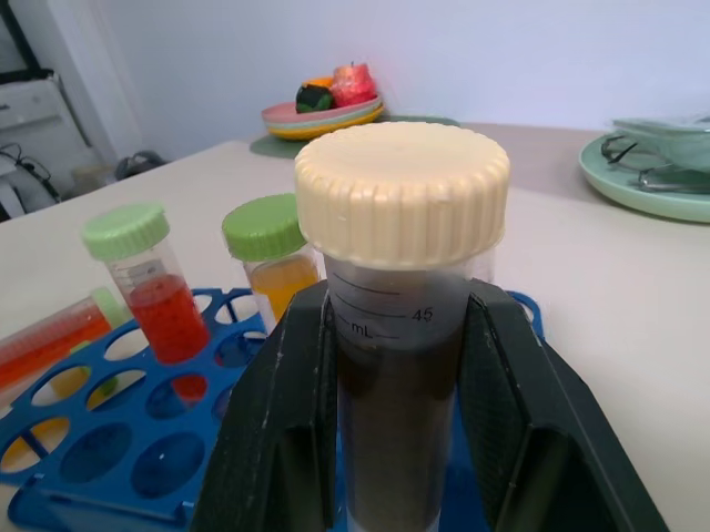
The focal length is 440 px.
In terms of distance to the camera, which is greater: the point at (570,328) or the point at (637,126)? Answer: the point at (637,126)
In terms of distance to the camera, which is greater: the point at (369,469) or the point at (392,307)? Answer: the point at (369,469)
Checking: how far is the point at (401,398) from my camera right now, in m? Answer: approximately 0.079 meters
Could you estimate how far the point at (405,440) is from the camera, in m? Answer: approximately 0.085 meters
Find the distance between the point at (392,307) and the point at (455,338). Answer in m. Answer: approximately 0.016 meters
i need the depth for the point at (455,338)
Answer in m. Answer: approximately 0.078 meters
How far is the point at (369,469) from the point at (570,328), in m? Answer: approximately 0.201 meters
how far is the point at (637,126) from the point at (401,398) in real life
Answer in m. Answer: approximately 0.407 meters
